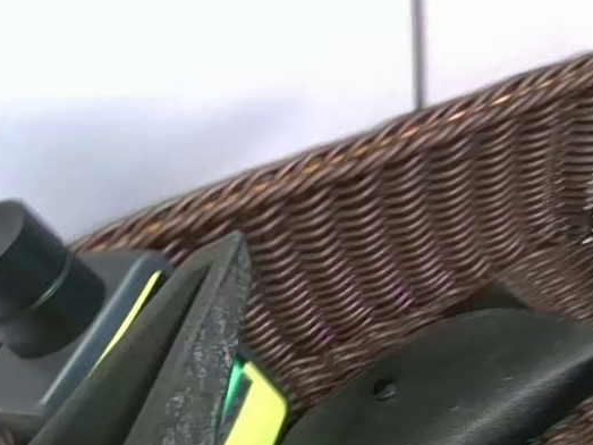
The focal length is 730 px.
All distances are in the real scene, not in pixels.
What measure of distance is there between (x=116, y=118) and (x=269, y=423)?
4.96 inches

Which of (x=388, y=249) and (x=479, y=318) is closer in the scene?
(x=479, y=318)

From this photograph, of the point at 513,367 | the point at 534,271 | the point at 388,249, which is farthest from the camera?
the point at 534,271

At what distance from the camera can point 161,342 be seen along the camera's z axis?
0.103 m

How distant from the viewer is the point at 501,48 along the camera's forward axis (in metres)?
0.287

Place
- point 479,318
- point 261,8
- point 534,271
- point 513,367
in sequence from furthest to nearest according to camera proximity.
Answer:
point 534,271 → point 479,318 → point 513,367 → point 261,8

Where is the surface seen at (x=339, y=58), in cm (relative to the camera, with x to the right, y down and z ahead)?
(1.6, -5.7, 26.6)

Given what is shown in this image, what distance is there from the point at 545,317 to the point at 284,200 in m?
0.117

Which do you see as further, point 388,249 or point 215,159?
point 388,249

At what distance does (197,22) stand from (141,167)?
59 millimetres

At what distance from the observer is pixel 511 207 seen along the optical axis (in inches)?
13.24

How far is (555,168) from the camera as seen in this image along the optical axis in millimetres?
327

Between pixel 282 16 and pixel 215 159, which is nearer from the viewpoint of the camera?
pixel 282 16

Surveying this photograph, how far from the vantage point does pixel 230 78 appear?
259mm

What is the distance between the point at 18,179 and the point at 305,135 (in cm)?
9.8

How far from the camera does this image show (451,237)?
1.100 feet

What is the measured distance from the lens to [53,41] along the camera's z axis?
0.233 m

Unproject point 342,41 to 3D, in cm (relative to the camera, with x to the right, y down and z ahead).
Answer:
(1.7, -6.2, 26.1)

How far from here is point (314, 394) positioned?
0.339 m

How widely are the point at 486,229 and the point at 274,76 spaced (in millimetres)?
134

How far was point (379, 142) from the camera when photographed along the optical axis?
0.286m

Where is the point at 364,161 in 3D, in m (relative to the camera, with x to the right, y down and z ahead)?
(0.027, -0.023, 0.283)

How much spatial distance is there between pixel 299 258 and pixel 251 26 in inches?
3.88
